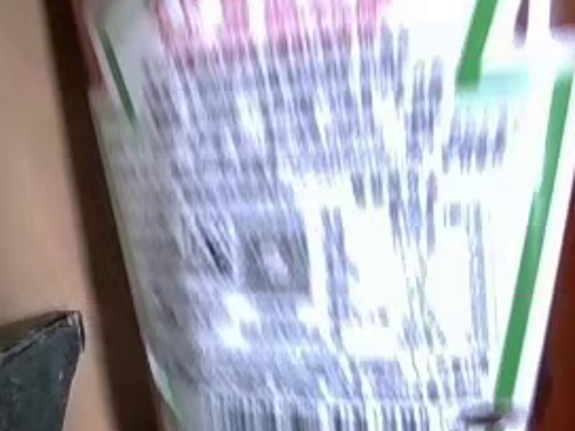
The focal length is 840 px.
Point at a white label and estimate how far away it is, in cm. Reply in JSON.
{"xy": [341, 148], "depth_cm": 7.0}
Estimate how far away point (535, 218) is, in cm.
7.3
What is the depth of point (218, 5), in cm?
7.4
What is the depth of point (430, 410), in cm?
7.7
